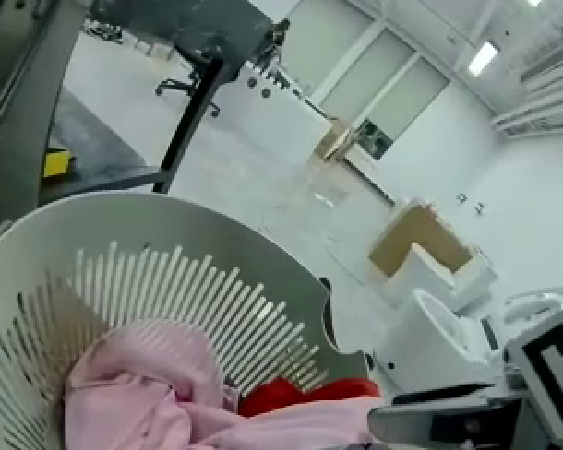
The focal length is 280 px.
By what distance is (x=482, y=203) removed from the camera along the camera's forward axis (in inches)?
119.69

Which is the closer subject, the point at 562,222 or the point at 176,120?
the point at 562,222

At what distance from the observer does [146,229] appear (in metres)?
0.334

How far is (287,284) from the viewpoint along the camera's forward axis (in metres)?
0.383

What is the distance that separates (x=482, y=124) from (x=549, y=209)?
313.4cm

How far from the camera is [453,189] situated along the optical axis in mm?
4329

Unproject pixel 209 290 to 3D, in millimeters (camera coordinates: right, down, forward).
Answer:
(-105, 90, 404)

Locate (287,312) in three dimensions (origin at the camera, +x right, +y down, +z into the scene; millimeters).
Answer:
(4, 121, 383)

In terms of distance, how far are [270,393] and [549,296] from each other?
57.18 inches

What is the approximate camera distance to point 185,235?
1.193 feet

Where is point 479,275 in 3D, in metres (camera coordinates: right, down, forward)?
(1.335, 0.285, 1.575)

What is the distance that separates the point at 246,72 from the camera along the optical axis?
295.1 cm

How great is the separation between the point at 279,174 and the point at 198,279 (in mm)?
2381

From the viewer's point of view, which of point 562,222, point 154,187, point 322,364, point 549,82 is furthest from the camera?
point 549,82

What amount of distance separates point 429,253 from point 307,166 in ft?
6.302

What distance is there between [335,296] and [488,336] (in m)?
0.878

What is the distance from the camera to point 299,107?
290.6cm

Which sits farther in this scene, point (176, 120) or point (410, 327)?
point (176, 120)

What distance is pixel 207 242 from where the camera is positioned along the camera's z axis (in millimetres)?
377

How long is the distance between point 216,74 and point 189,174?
43.80 inches

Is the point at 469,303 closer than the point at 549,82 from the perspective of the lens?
Yes

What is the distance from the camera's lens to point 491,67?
10.658 feet

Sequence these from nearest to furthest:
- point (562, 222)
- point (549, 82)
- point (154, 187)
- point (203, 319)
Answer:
point (203, 319) → point (154, 187) → point (562, 222) → point (549, 82)
